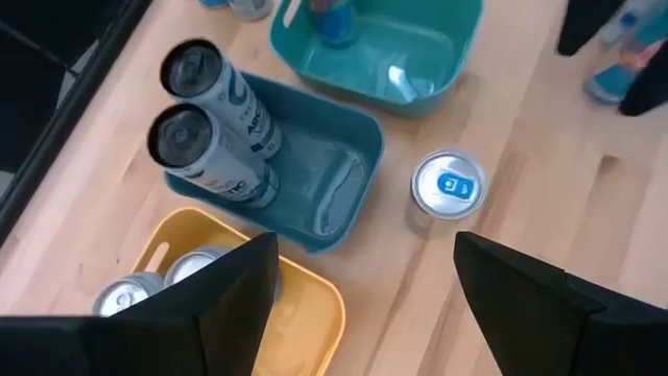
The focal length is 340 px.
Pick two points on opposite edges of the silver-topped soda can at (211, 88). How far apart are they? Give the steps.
Actual size ≈ 15.0 cm
Edges: (172, 49), (275, 152)
Apparent size = √((275 - 172)² + (152 - 49)²) = 146 px
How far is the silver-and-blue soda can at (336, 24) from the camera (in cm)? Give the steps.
Actual size ≈ 4.8 cm
Edges: (313, 24), (354, 24)
Apparent size = 354 - 313 = 41 px
Depth = focal length × actual size / apparent size = 340 × 4.8 / 41 = 39.8 cm
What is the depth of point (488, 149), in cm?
37.7
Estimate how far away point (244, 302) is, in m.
0.078
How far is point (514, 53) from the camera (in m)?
0.399
